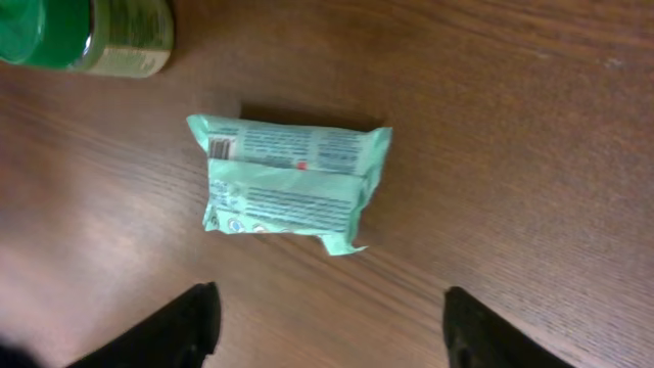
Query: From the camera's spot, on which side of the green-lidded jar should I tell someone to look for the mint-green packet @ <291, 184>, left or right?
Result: right
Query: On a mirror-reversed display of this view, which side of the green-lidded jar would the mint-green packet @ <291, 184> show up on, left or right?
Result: left
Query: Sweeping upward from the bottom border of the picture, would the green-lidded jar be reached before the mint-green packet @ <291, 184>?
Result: no
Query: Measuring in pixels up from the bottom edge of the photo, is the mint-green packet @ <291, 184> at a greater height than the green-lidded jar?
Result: no
